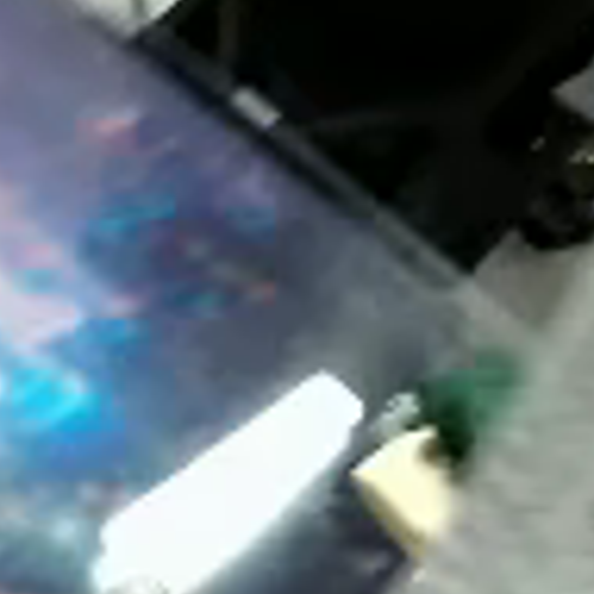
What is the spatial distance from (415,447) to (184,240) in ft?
0.84

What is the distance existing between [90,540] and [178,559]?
0.06 m

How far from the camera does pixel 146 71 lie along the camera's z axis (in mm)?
1302

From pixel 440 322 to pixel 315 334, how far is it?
145 mm

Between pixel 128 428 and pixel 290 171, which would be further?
pixel 290 171

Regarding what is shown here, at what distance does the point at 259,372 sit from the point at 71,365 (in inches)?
6.17

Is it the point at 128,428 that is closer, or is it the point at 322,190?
the point at 128,428

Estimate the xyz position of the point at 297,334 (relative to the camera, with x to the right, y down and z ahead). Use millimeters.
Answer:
(0, 28, 1135)

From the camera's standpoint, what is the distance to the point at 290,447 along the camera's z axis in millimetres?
1035

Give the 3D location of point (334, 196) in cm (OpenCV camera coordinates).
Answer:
(3.1, -8.5, 130.5)

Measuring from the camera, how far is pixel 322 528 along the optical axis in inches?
38.95

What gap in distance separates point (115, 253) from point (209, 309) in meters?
0.08

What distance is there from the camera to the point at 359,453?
106.7cm

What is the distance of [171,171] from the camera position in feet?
3.96

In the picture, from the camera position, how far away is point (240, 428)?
3.352ft

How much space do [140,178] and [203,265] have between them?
0.314 feet

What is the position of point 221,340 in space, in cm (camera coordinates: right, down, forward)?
(-5.4, 3.1, 108.2)

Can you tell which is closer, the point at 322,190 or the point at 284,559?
the point at 284,559

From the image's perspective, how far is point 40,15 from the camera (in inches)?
50.53

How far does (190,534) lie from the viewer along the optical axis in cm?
92.2

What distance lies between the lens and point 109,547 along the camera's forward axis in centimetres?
87.7
